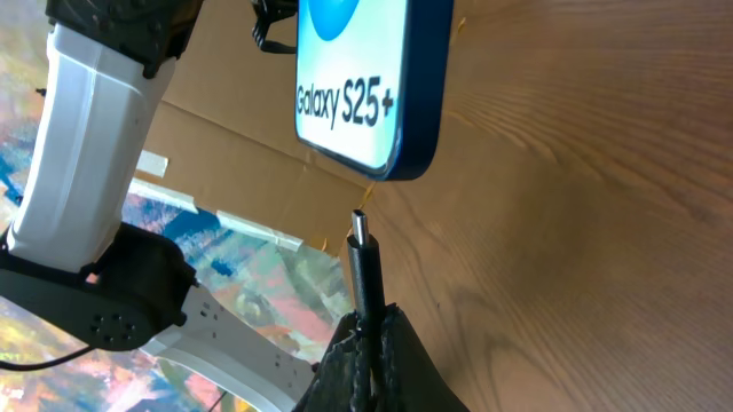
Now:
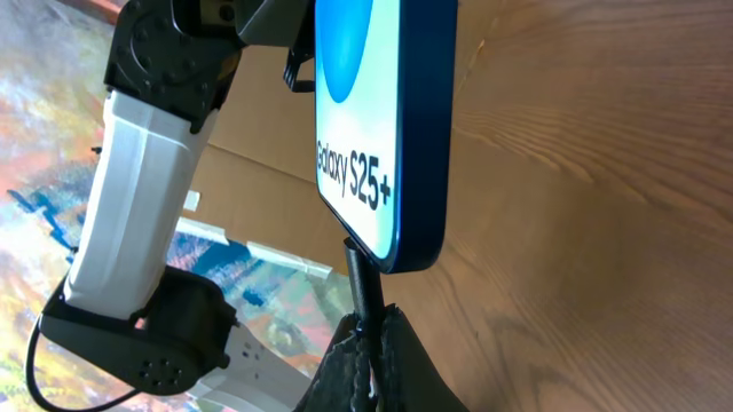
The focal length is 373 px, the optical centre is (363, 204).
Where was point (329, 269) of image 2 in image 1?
[299, 242]
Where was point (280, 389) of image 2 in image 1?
[240, 351]
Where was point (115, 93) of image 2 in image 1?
[58, 26]
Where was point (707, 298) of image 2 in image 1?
[646, 269]
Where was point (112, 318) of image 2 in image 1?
[60, 271]
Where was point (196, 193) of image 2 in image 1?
[164, 159]
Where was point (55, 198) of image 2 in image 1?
[10, 156]
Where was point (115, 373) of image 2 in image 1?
[64, 327]
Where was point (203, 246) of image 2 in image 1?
[171, 214]
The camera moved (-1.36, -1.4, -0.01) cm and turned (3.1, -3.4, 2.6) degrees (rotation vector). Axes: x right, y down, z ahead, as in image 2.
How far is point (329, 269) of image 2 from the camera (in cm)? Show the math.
Same point in image 1: (299, 242)
Lens distortion: small
With the camera's turn undone = (299, 242) rotated by (-3.1, 3.4, -2.6) degrees = (323, 264)
Parallax in x = 323 - 329 = -6 px, too small to triangulate
Estimated depth ≈ 99.1 cm
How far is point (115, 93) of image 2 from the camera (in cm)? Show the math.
Same point in image 1: (58, 26)
Lens distortion: small
With the camera's turn undone = (58, 26) rotated by (-3.1, 3.4, -2.6) degrees = (93, 70)
Parallax in y = 70 - 93 = -23 px
Pixels from centre = 70 - 204 = -134 px
Depth = (focal length · move down - pixels from centre · move ahead) / parallax = (373 · (-1.4) - (-134) · (-0.01)) / (-23) = (-522.2 - 1.34) / (-23) = -523.54 / (-23) = 22.8 cm
